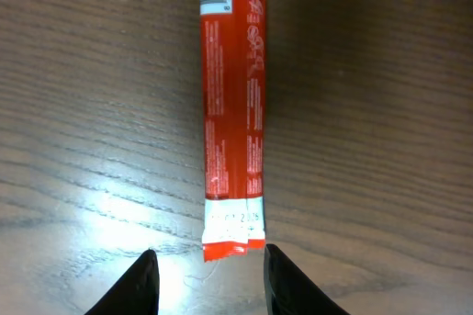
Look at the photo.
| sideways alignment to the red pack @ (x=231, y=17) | 0.5 inches to the right |
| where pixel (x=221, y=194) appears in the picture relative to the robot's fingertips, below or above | above |
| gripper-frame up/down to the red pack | 3.0 inches up |
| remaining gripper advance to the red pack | 2.8 inches |
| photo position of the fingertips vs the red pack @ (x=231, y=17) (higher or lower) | lower |
